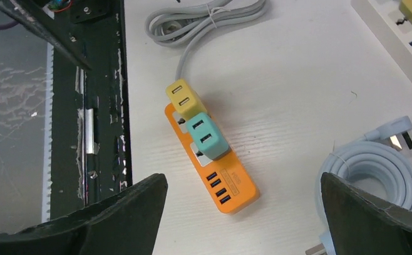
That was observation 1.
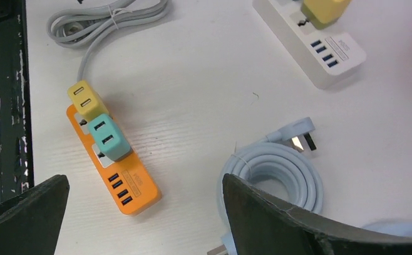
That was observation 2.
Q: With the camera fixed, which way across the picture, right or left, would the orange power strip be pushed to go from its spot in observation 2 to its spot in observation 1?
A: Right.
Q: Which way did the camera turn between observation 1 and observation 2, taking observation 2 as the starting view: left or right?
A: Left.
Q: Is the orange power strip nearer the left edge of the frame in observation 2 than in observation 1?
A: Yes.
